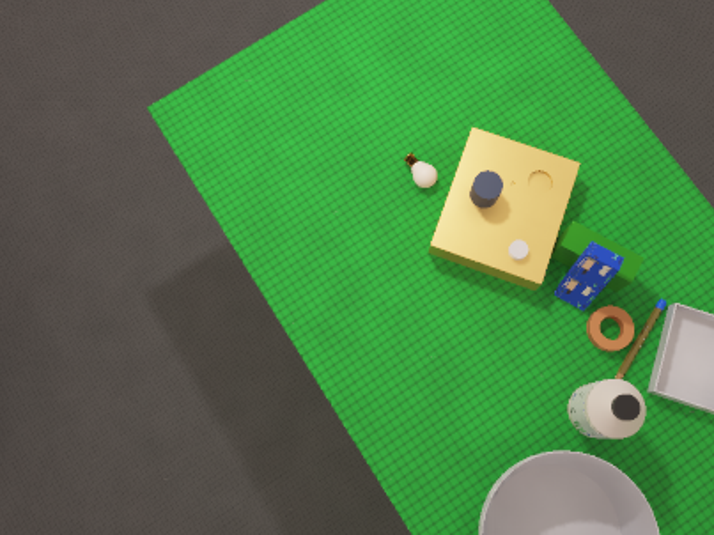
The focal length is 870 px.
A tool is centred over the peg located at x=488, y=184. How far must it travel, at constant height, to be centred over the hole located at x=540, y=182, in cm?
~7.8 cm
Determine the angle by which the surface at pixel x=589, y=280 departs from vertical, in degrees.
~20 deg
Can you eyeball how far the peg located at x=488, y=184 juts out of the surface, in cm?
~4.8 cm
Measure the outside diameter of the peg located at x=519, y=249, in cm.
~2.5 cm
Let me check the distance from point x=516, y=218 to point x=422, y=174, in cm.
~14.3 cm
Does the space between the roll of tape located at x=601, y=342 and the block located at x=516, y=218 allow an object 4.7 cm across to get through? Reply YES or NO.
YES
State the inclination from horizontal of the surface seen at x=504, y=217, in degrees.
~0 deg
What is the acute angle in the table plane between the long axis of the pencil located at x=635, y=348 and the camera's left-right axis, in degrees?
~56 deg
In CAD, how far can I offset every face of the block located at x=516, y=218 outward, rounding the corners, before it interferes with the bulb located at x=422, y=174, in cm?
~2.3 cm
